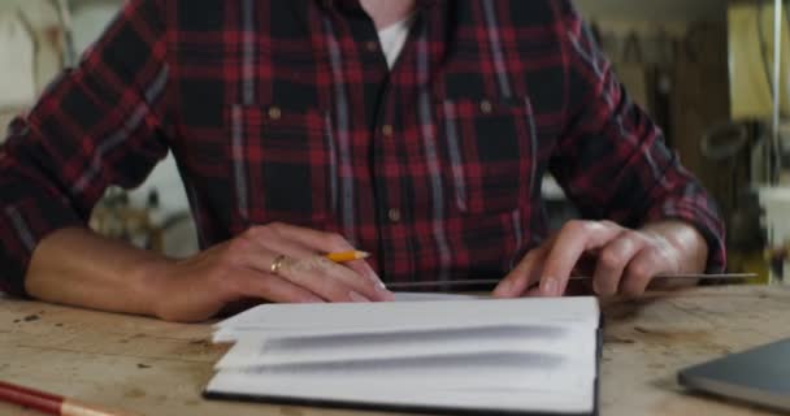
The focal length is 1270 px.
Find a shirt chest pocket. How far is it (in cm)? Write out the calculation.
Location: (281, 164)
Endpoints: (257, 105), (305, 225)
Span in pixels = √((305 − 257)² + (225 − 105)²) = 129 px
Actual span ≈ 9.5 cm
Depth = focal length × actual span ÷ span in pixels = 1270 × 9.5 ÷ 129 = 93.5 cm
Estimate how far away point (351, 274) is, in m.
0.73
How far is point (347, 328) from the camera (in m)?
0.62
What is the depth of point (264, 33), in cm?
94.2
